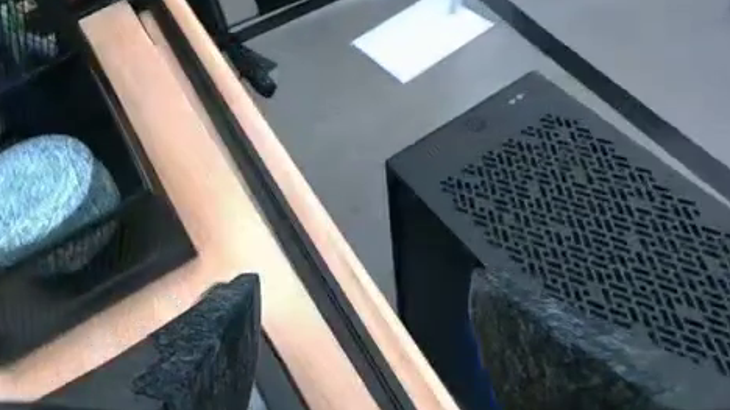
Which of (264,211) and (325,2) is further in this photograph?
(325,2)

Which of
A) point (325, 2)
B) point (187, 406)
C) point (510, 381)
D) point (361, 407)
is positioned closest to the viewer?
point (187, 406)

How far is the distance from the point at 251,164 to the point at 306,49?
1235 millimetres

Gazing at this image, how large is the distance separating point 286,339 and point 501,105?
0.434 metres

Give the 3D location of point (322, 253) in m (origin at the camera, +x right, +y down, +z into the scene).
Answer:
(-0.034, 0.037, 0.385)

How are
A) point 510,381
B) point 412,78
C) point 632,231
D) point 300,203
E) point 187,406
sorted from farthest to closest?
point 412,78
point 632,231
point 300,203
point 510,381
point 187,406

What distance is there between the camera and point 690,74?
54.07 inches

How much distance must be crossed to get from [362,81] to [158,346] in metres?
1.470

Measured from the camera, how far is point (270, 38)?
5.365 ft

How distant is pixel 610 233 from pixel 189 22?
509 mm

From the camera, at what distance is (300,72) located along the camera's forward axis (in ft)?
5.030

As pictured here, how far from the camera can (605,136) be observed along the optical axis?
61.3 centimetres

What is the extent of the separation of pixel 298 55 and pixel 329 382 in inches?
54.45

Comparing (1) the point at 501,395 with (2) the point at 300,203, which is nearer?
(1) the point at 501,395

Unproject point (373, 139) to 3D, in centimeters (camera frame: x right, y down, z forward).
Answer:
(2.0, -17.6, 136.7)

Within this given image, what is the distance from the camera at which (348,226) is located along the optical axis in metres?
1.225

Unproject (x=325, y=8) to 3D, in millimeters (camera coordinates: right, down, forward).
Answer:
(-137, -662, 1693)

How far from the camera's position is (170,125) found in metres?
0.483

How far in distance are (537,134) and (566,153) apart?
4.1cm

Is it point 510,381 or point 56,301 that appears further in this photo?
point 56,301

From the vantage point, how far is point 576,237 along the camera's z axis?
0.547 m

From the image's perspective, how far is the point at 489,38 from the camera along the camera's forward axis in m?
1.528

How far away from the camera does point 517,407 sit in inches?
3.53
